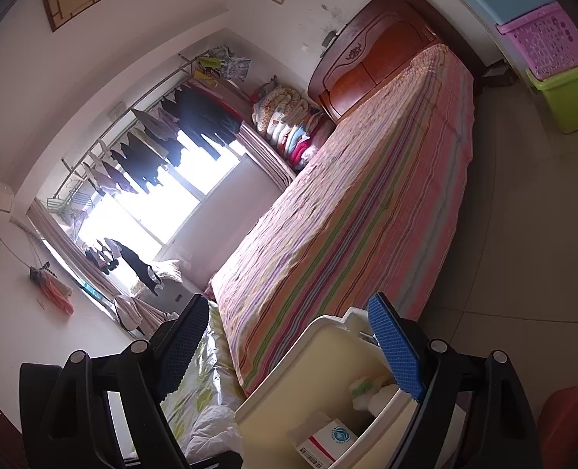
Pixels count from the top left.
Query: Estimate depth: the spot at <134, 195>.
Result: I'd say 245.2 cm.
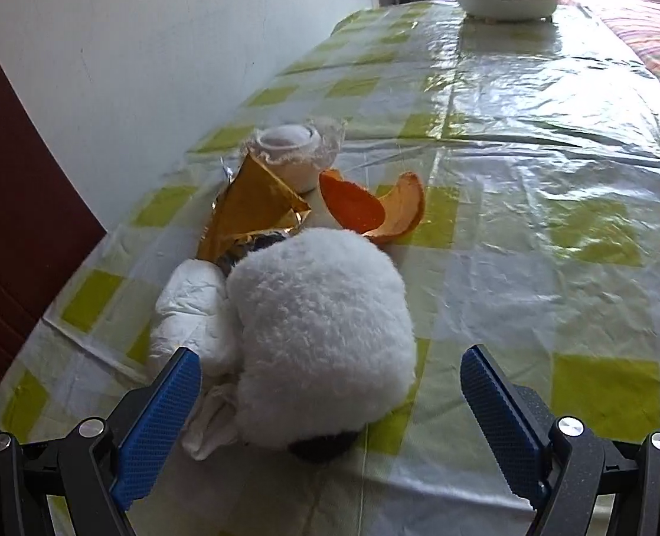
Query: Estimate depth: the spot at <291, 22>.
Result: I'd say 81.0 cm.
